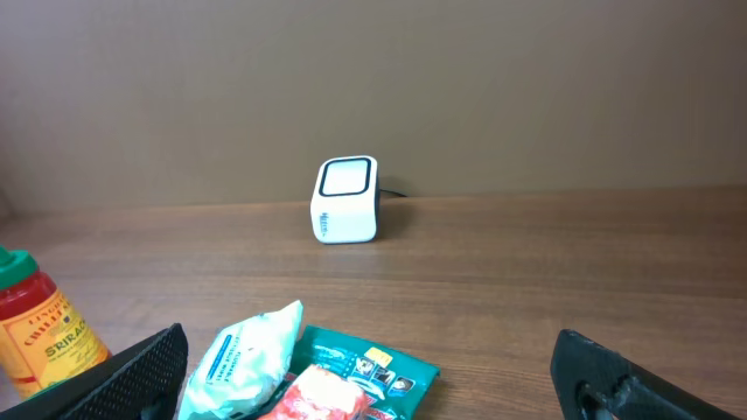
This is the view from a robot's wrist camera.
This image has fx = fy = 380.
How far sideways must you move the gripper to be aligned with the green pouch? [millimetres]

right 18 millimetres

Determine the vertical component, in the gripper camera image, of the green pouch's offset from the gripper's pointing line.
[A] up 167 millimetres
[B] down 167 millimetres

B

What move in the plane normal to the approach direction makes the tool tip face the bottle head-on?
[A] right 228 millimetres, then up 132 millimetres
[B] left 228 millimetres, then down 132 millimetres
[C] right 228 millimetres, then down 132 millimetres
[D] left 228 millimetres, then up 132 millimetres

B

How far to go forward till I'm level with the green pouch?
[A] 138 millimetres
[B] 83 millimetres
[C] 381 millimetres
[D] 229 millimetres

A

